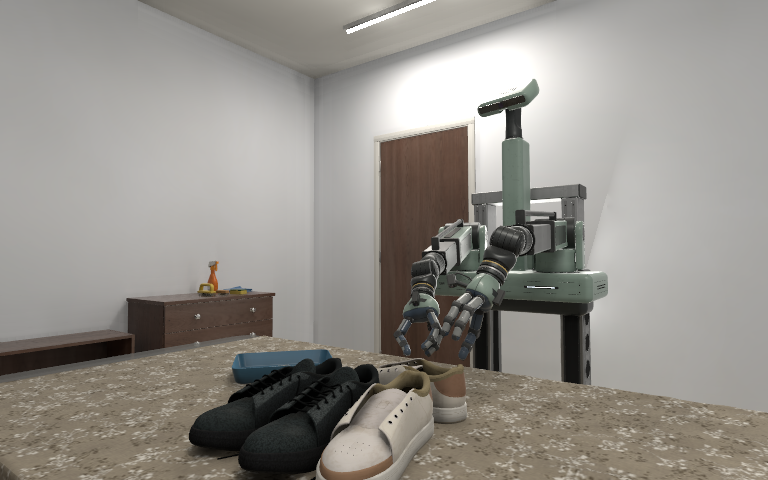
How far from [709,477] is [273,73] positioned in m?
3.873

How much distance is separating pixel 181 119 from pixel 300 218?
1.276 metres

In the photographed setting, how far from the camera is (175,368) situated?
119.4 centimetres

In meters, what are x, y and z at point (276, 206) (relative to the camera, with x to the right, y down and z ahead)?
(-0.902, -0.281, 3.783)

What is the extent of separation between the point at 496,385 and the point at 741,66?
241.2cm

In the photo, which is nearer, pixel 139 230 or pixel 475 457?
pixel 475 457

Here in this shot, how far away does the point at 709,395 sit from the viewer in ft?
7.819

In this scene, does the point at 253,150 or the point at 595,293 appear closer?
the point at 595,293

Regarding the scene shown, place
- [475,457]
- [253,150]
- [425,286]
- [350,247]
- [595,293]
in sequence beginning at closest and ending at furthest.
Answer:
[475,457] < [425,286] < [595,293] < [253,150] < [350,247]

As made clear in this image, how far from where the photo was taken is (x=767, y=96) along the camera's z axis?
89.76 inches

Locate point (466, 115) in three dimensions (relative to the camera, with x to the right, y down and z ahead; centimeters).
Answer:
(59.7, -90.0, 326.1)

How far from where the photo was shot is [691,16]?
247.9 cm

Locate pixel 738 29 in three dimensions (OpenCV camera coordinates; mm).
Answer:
(1853, -1100, 2356)

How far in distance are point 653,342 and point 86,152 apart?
343.6 cm

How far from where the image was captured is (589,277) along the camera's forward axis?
1.362 metres

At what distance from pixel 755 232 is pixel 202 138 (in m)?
3.404

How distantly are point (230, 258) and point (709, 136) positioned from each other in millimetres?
3147

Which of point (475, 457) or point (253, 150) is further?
point (253, 150)

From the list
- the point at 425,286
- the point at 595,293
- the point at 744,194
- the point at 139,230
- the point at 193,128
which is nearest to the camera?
the point at 425,286

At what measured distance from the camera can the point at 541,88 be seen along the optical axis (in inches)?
116.11

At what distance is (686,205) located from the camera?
246.7 cm

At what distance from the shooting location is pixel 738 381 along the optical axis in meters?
2.315

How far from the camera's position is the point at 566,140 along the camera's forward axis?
284.7 cm
